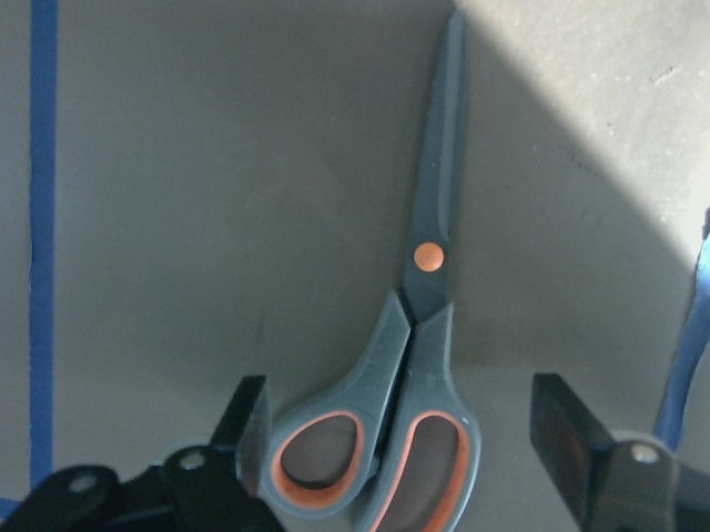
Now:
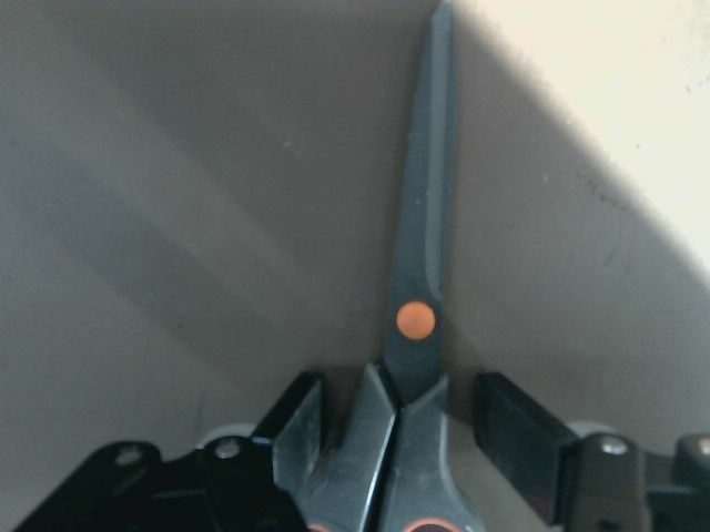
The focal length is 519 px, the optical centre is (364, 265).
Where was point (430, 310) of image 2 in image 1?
[440, 249]
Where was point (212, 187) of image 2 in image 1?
[276, 150]
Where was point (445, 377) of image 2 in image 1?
[451, 301]
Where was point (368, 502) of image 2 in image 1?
[388, 395]
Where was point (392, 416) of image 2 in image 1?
[408, 330]
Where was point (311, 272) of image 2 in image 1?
[349, 218]
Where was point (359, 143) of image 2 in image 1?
[390, 118]
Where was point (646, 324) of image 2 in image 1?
[612, 266]
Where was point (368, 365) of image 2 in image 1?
[391, 290]
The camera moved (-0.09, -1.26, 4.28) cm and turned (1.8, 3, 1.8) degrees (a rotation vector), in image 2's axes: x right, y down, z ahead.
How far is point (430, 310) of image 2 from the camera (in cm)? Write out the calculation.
Match in image 1: (440, 249)
Lens distortion: small
With the camera's turn undone = (440, 249) rotated by (-1.8, -3, -1.8) degrees = (412, 263)
Disparity in y = 263 − 310 = -47 px
Pixels from centre = 263 − 265 = -2 px
Depth = (focal length × move down − pixels from centre × move ahead) ÷ disparity = (519 × (-1.26) − (-2) × 4.28) ÷ (-47) = (-653.94 − (-8.56)) ÷ (-47) = -645.38 ÷ (-47) = 13.7 cm
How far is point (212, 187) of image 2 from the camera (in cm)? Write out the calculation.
Match in image 1: (276, 150)
Lens distortion: small
With the camera's turn undone = (276, 150) rotated by (-1.8, -3, -1.8) degrees = (245, 169)
Disparity in x = 245 − 212 = 33 px
Pixels from centre = 245 − 364 = -119 px
Depth = (focal length × move right − pixels from centre × move ahead) ÷ disparity = (519 × (-0.09) − (-119) × 4.28) ÷ 33 = (-46.71 − (-509.32)) ÷ 33 = 462.61 ÷ 33 = 14.0 cm
